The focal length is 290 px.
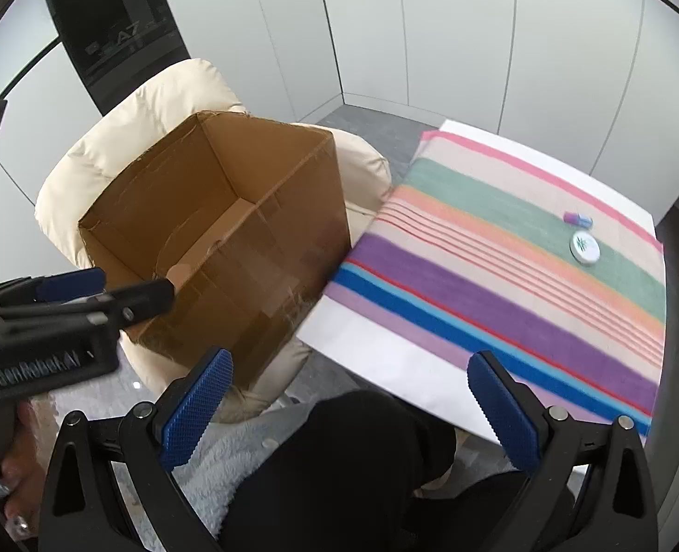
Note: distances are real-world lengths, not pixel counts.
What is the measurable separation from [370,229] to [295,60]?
3.815 ft

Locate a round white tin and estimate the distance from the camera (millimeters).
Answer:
[585, 246], 319 millimeters

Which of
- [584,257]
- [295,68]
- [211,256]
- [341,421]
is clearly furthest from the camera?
[295,68]

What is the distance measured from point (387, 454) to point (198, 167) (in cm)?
51.7

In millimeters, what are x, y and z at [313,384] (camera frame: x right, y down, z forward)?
(-77, 311, 779)

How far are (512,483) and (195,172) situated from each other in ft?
2.175

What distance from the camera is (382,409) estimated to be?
26.0cm

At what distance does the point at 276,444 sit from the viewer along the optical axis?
0.299m

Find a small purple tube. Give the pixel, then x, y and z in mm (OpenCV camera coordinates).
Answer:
(577,217), at (392, -94, 346)

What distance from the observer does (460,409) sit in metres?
0.279

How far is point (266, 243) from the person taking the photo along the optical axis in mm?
262

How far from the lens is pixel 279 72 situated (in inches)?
40.86

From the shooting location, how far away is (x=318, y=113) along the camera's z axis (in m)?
1.375

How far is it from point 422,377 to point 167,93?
69.4cm

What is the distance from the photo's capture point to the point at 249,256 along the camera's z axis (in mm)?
252

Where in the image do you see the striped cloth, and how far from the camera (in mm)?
(509, 273), 343 mm

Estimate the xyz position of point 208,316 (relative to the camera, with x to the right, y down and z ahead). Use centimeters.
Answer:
(-11.8, 3.7, 23.7)

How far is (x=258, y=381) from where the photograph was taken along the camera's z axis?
38.2 centimetres

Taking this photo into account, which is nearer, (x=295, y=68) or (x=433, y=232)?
(x=433, y=232)

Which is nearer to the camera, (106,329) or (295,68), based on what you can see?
(106,329)
